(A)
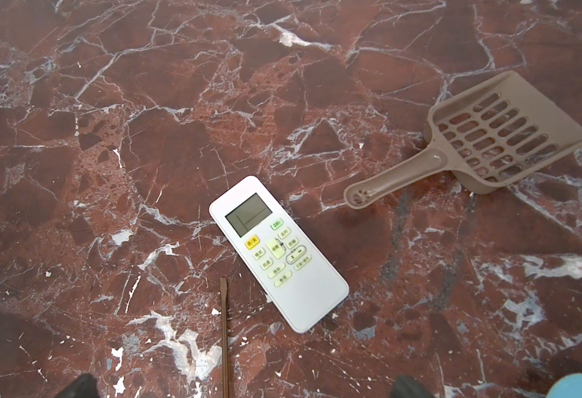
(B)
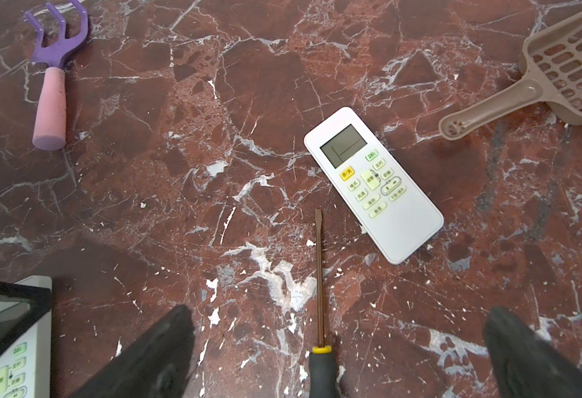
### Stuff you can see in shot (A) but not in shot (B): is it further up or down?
up

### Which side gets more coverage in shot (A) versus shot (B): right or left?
right

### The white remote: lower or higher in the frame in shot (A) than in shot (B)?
lower

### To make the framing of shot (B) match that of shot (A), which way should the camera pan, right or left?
right

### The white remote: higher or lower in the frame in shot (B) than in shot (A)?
higher

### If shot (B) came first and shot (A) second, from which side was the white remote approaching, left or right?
right

